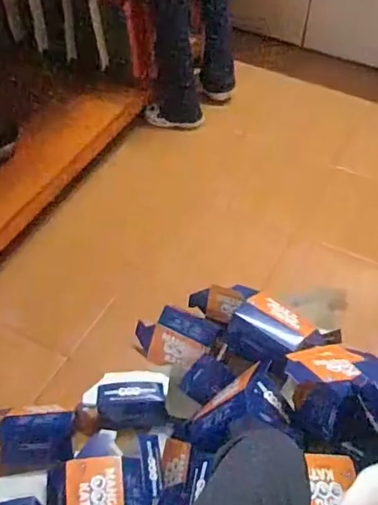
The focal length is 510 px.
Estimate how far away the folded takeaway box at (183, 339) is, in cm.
150.5
